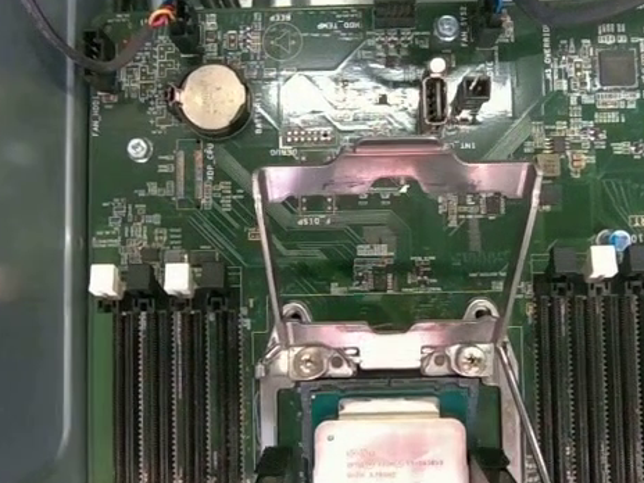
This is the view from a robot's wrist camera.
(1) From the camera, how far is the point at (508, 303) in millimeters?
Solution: Looks like 159 millimeters.
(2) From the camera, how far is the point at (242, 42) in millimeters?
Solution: Looks like 173 millimeters.
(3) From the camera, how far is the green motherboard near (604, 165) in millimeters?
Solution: Looks like 162 millimeters.
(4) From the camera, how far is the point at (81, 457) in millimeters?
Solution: Looks like 163 millimeters.
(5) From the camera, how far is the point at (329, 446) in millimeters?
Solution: Looks like 154 millimeters.
